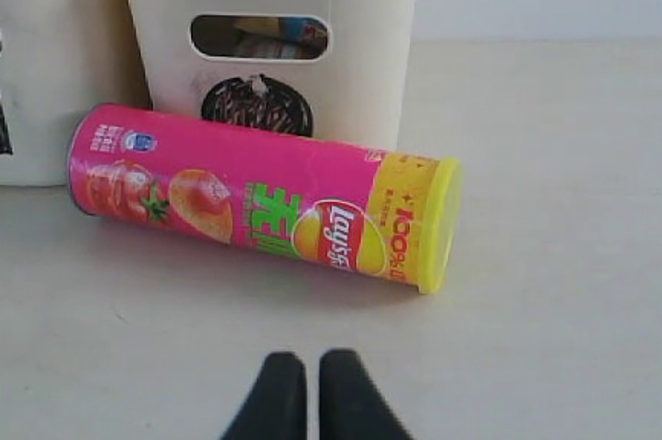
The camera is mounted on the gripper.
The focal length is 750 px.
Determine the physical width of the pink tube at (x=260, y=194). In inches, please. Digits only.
2.4
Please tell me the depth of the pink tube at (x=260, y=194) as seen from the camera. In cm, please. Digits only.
38.5
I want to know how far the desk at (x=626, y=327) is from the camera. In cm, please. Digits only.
37.8
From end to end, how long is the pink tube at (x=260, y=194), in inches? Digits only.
8.4
